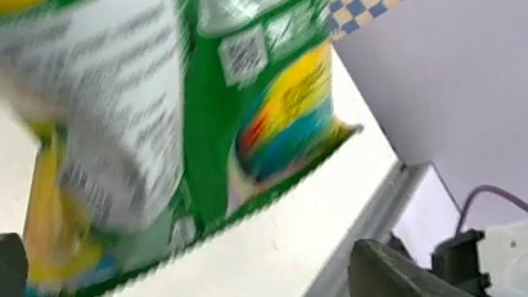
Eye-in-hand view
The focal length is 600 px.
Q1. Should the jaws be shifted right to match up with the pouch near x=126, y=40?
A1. No.

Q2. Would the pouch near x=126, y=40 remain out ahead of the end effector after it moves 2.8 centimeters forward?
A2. No.

